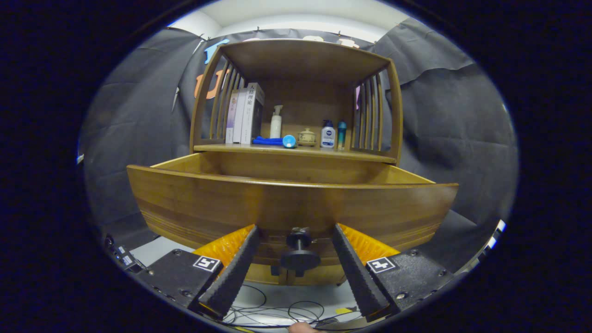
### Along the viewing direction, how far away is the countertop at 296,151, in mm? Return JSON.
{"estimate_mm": 332}

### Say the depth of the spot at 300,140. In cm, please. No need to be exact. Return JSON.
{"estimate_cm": 61}

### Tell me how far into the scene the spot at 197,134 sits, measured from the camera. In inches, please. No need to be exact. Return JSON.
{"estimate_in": 12}

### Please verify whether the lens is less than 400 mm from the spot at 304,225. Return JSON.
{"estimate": true}

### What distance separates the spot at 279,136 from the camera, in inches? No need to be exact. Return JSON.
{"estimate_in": 24}

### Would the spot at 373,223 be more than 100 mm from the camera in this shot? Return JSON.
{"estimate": true}

